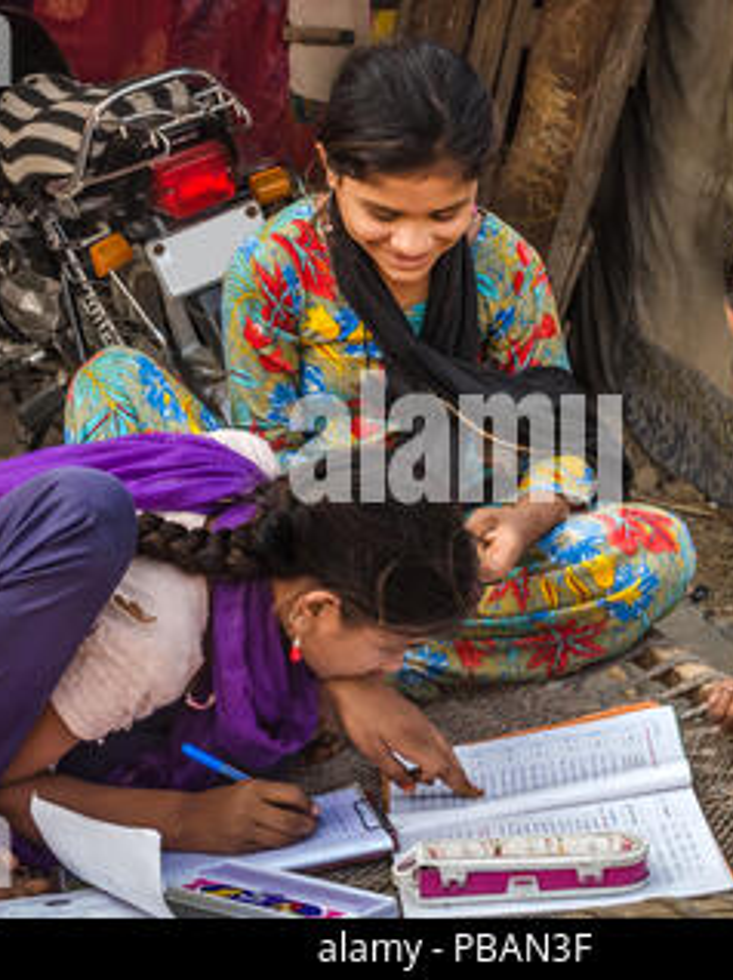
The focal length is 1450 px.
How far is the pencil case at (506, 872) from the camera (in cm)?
187.4
